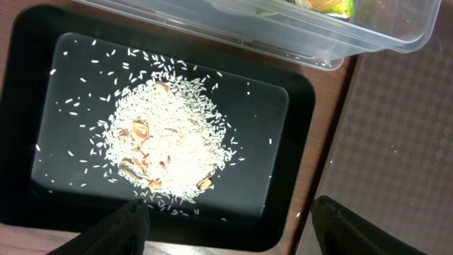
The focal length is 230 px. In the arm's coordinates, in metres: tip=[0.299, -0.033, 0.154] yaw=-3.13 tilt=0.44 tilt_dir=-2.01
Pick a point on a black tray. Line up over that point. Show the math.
Black tray: pixel (66, 210)
Going straight down, the gripper lands at: (197, 150)
Error right in the picture ~ -0.131 m
Error up in the picture ~ -0.059 m
Picture right, in the arm's axes = (cos(yaw), sin(yaw)) = (cos(-3.13), sin(-3.13)) = (-1.000, -0.012)
Picture up, in the arm's axes = (-sin(yaw), cos(yaw)) = (0.012, -1.000)
Move = error right * picture right + error up * picture up = -0.131 * (-1.000, -0.012) + (-0.059) * (0.012, -1.000) = (0.130, 0.061) m
Goal = tip + move = (0.299, -0.033) + (0.130, 0.061) = (0.429, 0.028) m
Distance to move = sqrt(0.130**2 + 0.061**2) = 0.144 m
Lined up already (within 0.02 m)? 0.144 >= 0.02, so no
